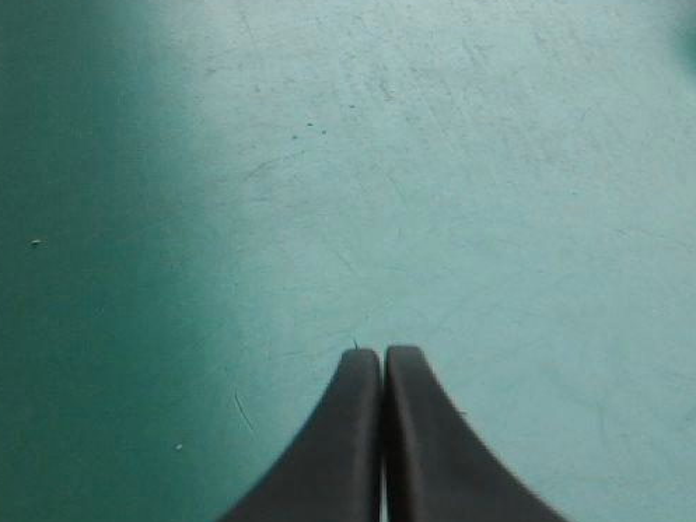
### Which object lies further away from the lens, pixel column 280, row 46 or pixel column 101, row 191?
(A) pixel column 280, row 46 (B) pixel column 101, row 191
(A) pixel column 280, row 46

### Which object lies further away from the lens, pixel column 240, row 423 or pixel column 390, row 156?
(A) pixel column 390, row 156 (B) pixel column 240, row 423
(A) pixel column 390, row 156

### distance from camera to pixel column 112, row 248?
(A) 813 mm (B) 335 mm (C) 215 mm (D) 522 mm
(B) 335 mm

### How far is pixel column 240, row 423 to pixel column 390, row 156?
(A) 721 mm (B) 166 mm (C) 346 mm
(B) 166 mm

